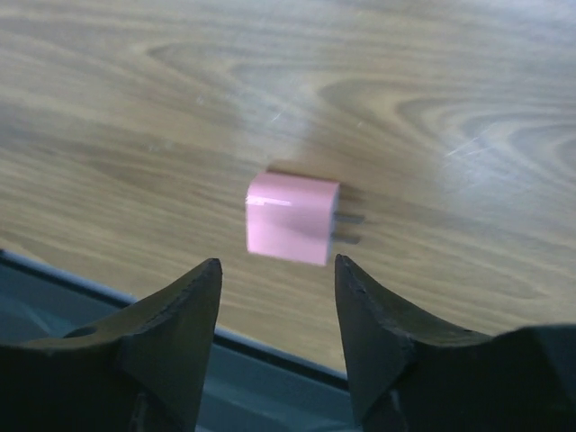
(1) What depth would a depth sensor at the camera report for pixel <286, 99>?
Solution: approx. 17.3cm
(2) Distance, pixel <379, 231> to pixel <286, 99>?
Solution: approx. 8.6cm
(3) Is pixel <405, 201> out past 40cm from the camera? (yes/no)
Solution: no
(4) How far is pixel <286, 236> from me, looking through this camera?
Solution: approx. 17.8cm
(5) Pick the farther one: pixel <379, 231> or pixel <95, 328>.
Solution: pixel <379, 231>
(6) Give me the direct distance from pixel <405, 201> to pixel <286, 236>.
Solution: approx. 6.4cm
(7) Tell me the distance from the viewpoint to pixel <454, 214>.
Solution: approx. 18.0cm
(8) depth from camera for pixel <387, 405>
Solution: approx. 6.9cm
